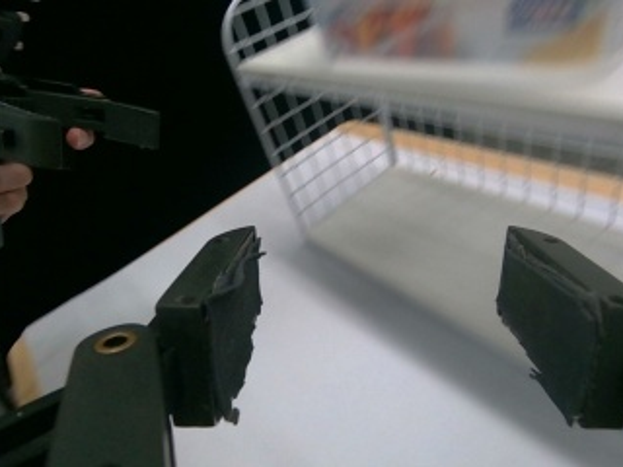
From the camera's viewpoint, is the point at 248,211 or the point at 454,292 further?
the point at 248,211

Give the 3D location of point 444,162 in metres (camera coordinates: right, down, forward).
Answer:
(0.159, -0.085, 0.494)

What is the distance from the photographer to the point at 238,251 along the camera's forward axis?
87 mm

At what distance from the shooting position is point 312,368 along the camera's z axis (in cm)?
35.4

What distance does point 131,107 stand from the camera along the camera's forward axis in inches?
10.78

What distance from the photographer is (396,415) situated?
300 millimetres

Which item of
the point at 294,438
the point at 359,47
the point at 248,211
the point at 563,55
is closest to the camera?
the point at 563,55

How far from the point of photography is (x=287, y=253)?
478mm

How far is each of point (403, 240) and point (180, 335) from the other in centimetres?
36.4

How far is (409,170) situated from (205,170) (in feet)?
2.267

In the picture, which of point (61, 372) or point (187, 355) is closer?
point (187, 355)

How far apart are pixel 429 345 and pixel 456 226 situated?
5.09 inches

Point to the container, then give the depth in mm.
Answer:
[485, 26], 194 mm

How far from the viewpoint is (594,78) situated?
0.556ft

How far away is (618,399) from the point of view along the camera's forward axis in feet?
0.219

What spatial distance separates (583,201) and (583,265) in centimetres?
36.0

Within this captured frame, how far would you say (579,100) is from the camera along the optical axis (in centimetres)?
16.3

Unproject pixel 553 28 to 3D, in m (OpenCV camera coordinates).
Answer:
(0.103, -0.088, 0.172)
